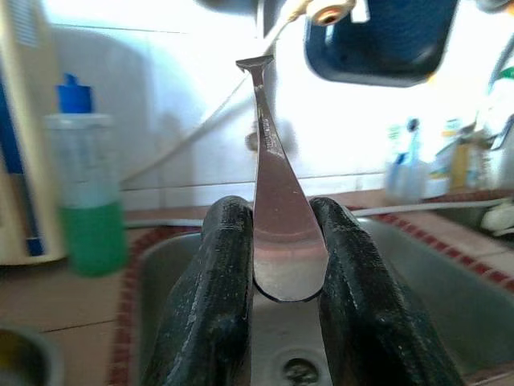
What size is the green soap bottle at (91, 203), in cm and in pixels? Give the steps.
True span ≈ 20.4 cm
Edges: (71, 75), (102, 274)
Span in pixels = sqrt((102 - 71)^2 + (274 - 75)^2) = 201 px
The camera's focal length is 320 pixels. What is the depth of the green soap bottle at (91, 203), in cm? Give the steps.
Depth = focal length * true span / span in pixels = 320 * 20.4 / 201 = 32.5 cm
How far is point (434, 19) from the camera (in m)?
0.537
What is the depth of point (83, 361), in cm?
24.0
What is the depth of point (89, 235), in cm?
32.9
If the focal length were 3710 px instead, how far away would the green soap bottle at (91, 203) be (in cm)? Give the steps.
Depth = focal length * true span / span in pixels = 3710 * 20.4 / 201 = 376.5 cm
